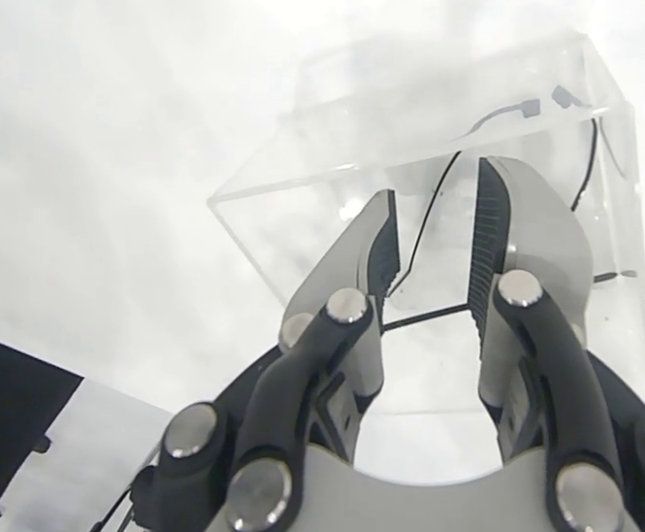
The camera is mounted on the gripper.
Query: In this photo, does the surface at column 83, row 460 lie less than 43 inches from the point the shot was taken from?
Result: nope
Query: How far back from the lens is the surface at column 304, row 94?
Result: 128 millimeters
